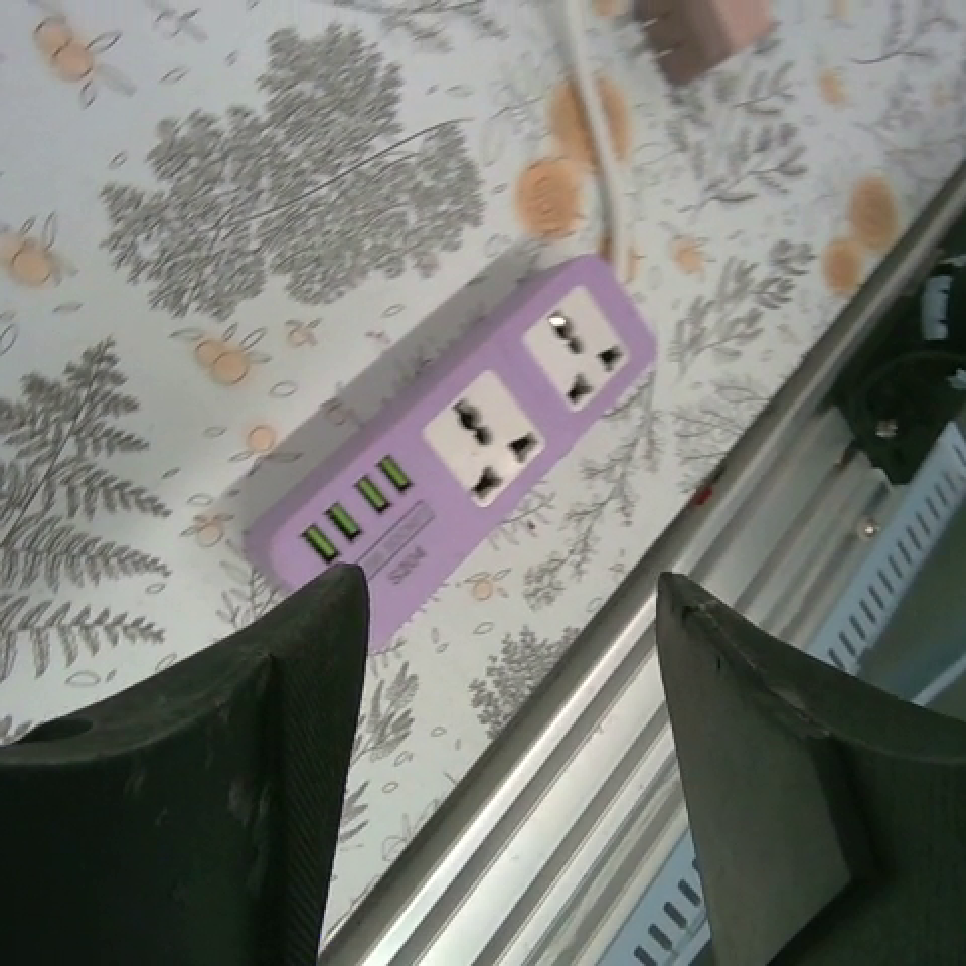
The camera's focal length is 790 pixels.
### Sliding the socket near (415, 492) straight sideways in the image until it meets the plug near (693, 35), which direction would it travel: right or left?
right

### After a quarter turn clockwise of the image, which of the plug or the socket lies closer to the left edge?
the socket

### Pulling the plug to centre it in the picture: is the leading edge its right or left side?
left

